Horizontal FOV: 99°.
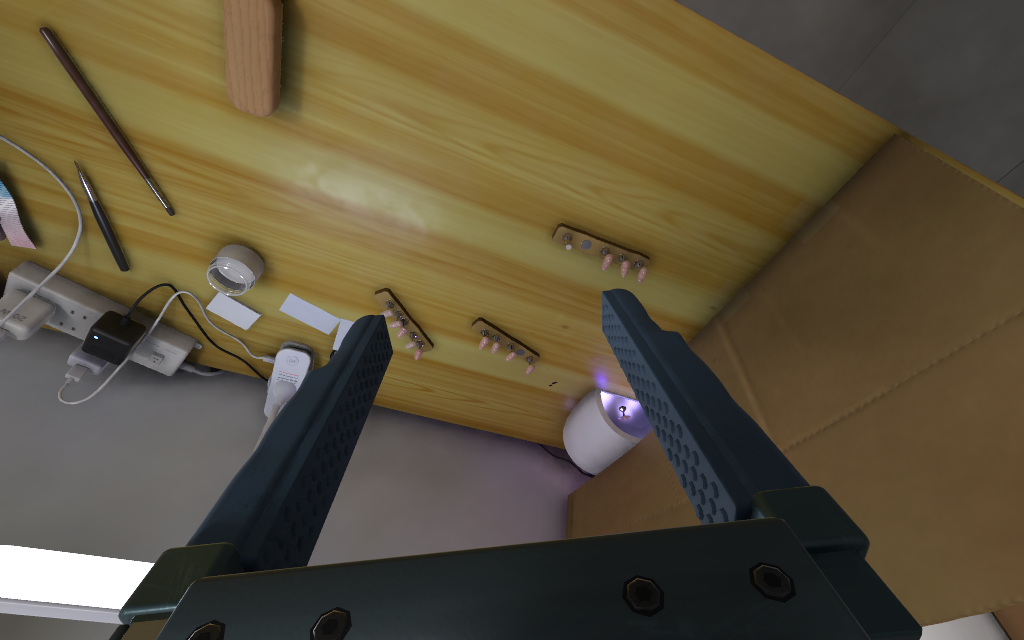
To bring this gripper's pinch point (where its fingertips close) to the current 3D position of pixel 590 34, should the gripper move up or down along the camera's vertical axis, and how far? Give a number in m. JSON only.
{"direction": "up", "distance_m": 0.234}

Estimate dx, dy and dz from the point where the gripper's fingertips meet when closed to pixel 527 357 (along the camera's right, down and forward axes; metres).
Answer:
(0.028, 0.051, 0.443)

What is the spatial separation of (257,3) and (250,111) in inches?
3.23

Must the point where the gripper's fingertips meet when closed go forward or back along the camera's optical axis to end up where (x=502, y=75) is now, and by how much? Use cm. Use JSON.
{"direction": "forward", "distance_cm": 21.3}

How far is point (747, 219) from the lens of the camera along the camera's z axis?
18.69 inches

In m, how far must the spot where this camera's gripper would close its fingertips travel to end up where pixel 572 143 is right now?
0.31

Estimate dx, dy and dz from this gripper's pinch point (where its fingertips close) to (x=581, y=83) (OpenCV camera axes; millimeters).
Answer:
(67, -207, 217)

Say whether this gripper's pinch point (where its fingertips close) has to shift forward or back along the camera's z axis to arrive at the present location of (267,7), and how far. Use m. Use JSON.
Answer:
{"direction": "forward", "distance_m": 0.152}

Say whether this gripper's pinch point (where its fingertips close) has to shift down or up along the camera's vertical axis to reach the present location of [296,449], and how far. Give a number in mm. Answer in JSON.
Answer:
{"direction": "down", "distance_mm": 28}

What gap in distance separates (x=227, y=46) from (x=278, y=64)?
0.04 metres

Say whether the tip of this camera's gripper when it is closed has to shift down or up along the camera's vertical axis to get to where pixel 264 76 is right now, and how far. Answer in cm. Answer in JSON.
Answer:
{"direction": "up", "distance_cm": 19.5}

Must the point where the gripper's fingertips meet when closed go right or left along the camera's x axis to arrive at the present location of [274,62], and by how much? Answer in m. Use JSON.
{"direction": "left", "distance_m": 0.181}

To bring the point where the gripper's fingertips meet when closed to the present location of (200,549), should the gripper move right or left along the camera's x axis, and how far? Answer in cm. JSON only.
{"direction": "left", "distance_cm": 4.5}

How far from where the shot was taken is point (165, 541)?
499 millimetres

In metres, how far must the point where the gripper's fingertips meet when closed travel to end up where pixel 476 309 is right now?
0.40

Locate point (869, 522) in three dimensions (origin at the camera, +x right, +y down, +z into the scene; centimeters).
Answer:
(27.6, 15.6, 34.1)

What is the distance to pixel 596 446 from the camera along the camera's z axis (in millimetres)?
659

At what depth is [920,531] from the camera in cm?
31.0

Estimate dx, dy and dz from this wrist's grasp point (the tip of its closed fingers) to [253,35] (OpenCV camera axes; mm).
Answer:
(-188, -215, 164)
